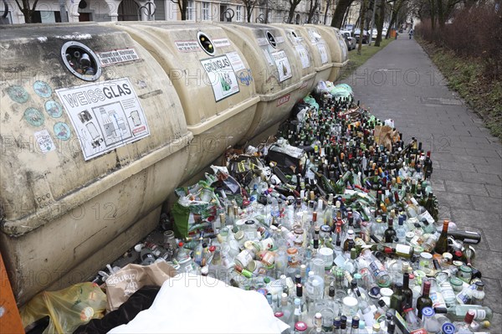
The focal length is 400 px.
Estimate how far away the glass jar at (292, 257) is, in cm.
379.7
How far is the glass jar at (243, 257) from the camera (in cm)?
372.3
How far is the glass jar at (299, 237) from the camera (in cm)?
411.3
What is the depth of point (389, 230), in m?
4.24
